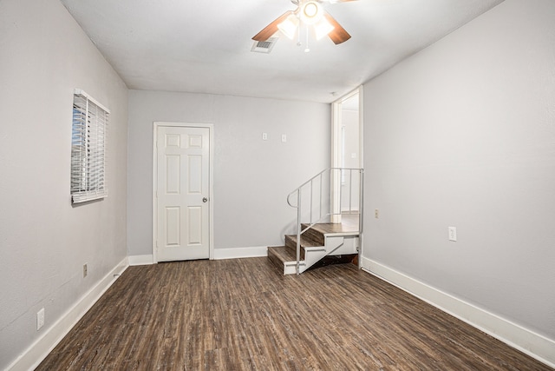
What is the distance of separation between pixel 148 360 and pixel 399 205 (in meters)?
2.91

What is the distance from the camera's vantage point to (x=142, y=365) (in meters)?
2.01

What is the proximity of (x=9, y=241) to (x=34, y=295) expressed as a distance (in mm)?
477

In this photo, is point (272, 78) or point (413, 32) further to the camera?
point (272, 78)

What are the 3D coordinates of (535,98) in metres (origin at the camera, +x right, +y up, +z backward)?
(1.82, 0.61, -2.15)

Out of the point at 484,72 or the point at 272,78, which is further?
the point at 272,78

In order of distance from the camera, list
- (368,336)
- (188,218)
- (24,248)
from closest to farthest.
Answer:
(24,248) < (368,336) < (188,218)

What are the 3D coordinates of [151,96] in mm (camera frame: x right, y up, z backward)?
(-1898, 1343, -4582)

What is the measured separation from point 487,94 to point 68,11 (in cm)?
346

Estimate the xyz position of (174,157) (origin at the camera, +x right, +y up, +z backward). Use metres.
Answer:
(-1.57, 0.42, -4.66)

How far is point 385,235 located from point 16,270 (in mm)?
3525

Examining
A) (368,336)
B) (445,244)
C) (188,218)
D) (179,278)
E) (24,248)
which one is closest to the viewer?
(24,248)

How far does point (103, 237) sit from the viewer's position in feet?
11.2

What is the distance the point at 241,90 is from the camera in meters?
4.62

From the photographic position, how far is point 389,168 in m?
3.75

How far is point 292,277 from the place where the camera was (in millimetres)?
3877

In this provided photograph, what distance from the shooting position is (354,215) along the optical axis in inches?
239

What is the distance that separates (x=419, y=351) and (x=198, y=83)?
3.95m

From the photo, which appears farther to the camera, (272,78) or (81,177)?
(272,78)

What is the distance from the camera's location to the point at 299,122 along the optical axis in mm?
5188

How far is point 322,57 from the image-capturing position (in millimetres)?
3344

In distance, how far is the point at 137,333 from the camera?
8.04 feet

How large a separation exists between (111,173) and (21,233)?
6.36 feet
